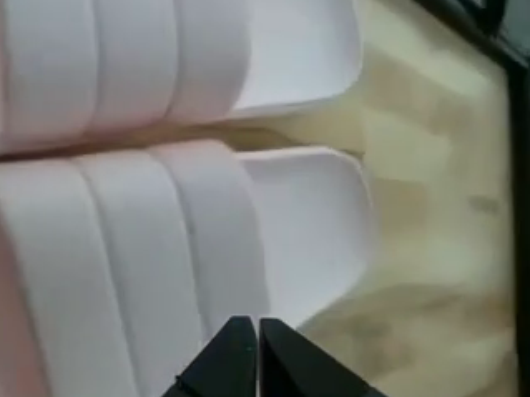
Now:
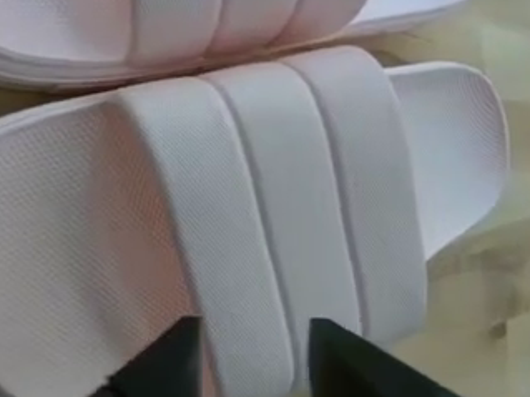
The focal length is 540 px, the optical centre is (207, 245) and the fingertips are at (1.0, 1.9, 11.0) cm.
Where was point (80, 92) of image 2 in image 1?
out of view
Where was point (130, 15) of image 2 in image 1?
[4, 96]
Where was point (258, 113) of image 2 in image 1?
[120, 199]
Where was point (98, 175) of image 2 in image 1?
out of view
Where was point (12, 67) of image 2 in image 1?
out of view
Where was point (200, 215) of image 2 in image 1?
[54, 291]
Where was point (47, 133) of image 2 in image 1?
out of view
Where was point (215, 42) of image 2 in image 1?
[92, 124]
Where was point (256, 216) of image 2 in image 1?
[111, 293]
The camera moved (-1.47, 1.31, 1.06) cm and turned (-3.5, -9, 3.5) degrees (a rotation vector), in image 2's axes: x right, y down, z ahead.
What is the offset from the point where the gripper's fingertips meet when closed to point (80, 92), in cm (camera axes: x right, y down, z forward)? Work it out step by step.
Same point in image 1: out of view, so can't triangulate
Depth ~ 15.6 cm
Right of the camera = (x - centre x) * depth / focal length = (80 - 207) * 15.6 / 540 = -3.7 cm
Down from the camera = (y - centre y) * depth / focal length = (92 - 245) * 15.6 / 540 = -4.4 cm
From the fingertips = (right, down, depth) - fingertips = (-3.7, -4.4, 15.6) - (1.0, 1.9, 11.0) = (-4.7, -6.3, 4.6) cm
Would closing now pinch that exact spot? no
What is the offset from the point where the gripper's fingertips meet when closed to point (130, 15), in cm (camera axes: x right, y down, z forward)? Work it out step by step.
Same point in image 1: (4, 96)
Lens distortion: small
With the camera's turn undone = (4, 96) rotated by (3.5, 9, -3.5) degrees = (84, 78)
Parallax in y = 78 - 15 = 63 px
Pixels from centre = 78 - 245 = -167 px
Depth = (focal length * move down - pixels from centre * move ahead) / parallax = (540 * 1.31 - (-167) * 1.06) / 63 = (707.4 - (-177.02)) / 63 = 884.42 / 63 = 14.0 cm
Right of the camera = (x - centre x) * depth / focal length = (130 - 207) * 14.0 / 540 = -2.0 cm
Down from the camera = (y - centre y) * depth / focal length = (15 - 245) * 14.0 / 540 = -6.0 cm
From the fingertips = (right, down, depth) - fingertips = (-2.0, -6.0, 14.0) - (1.0, 1.9, 11.0) = (-3.0, -7.9, 3.0) cm
Would closing now pinch that exact spot? no
